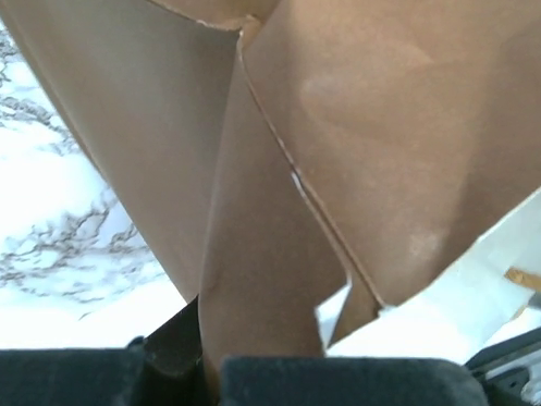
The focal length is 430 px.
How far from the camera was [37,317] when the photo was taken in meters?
0.302

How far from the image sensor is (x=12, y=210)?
294 millimetres

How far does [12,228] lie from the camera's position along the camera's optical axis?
29.4 cm

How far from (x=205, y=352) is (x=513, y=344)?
0.665 meters

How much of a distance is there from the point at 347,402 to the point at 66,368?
2.2 cm

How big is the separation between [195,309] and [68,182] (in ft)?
0.836

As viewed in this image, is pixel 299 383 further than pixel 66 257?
No

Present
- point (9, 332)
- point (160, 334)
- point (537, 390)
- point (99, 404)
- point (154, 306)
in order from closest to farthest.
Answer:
point (99, 404), point (160, 334), point (9, 332), point (154, 306), point (537, 390)

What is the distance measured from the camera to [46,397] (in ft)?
0.100

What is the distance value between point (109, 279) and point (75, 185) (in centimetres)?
7.7

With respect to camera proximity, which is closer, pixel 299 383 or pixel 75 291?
pixel 299 383

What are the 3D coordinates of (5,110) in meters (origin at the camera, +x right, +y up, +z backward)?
(-0.186, 0.065, -0.292)

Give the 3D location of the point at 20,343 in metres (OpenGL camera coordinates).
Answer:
(-0.183, -0.102, -0.296)

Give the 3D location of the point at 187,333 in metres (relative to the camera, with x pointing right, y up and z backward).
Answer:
(-0.017, -0.027, -0.086)

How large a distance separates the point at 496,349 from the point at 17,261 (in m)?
0.598

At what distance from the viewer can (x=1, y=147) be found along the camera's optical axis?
29.1 centimetres

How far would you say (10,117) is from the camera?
294 mm

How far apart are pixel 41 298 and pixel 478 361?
21.25 inches

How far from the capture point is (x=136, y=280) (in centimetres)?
33.9

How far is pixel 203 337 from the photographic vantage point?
84mm

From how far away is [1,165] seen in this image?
29.1cm

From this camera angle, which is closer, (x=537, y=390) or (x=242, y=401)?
(x=242, y=401)

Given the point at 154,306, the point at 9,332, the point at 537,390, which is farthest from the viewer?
the point at 537,390
